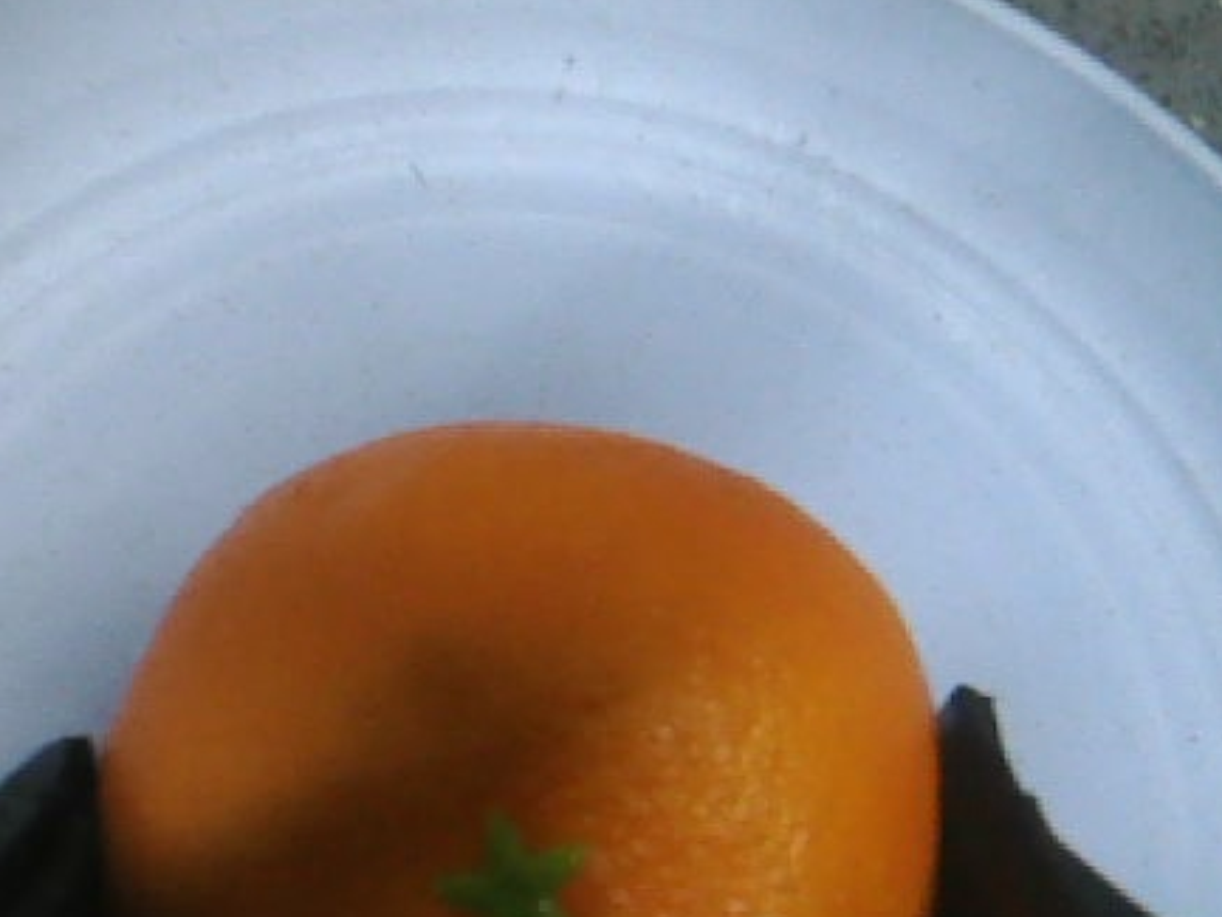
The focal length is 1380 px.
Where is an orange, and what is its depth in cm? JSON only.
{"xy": [523, 788], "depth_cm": 9.2}
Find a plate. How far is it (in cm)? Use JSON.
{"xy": [165, 221], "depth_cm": 17.4}
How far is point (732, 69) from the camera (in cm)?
17.9
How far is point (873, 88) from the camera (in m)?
0.18
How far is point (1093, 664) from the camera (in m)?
0.18
